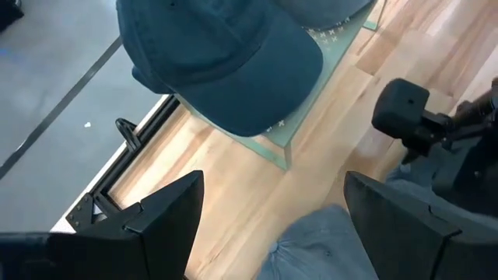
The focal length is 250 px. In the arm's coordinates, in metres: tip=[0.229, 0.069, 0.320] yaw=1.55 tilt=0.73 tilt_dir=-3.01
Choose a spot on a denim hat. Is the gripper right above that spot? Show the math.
Denim hat: at (222, 51)
Spot straight below the gripper: (284, 226)
Gap right in the image ≈ -0.050 m
Gap up in the image ≈ 0.150 m
Image right, in the arm's axes = (cos(yaw), sin(yaw)) = (cos(1.55), sin(1.55)) = (0.021, 1.000)
Image up, in the arm's axes = (-sin(yaw), cos(yaw)) = (-1.000, 0.021)
Move = gap right * image right + gap up * image up = -0.050 * (0.021, 1.000) + 0.150 * (-1.000, 0.021) = (-0.151, -0.047) m
Target = tip + move = (0.229, 0.069) + (-0.151, -0.047) = (0.078, 0.022) m
Distance to move = sqrt((-0.151)^2 + (-0.047)^2) = 0.158 m
Lined up (within 0.02 m)? 0.158 >= 0.02, so no
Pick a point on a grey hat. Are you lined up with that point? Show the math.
Grey hat: at (317, 252)
Spot straight below the gripper: (284, 226)
Gap right in the image ≈ 0.041 m
Gap up in the image ≈ -0.036 m
Image right, in the arm's axes = (cos(yaw), sin(yaw)) = (cos(1.55), sin(1.55)) = (0.021, 1.000)
Image up, in the arm's axes = (-sin(yaw), cos(yaw)) = (-1.000, 0.021)
Move = gap right * image right + gap up * image up = 0.041 * (0.021, 1.000) + (-0.036) * (-1.000, 0.021) = (0.037, 0.040) m
Target = tip + move = (0.229, 0.069) + (0.037, 0.040) = (0.266, 0.109) m
Distance to move = sqrt(0.037^2 + 0.040^2) = 0.054 m
Lined up (within 0.02 m)? 0.054 >= 0.02, so no
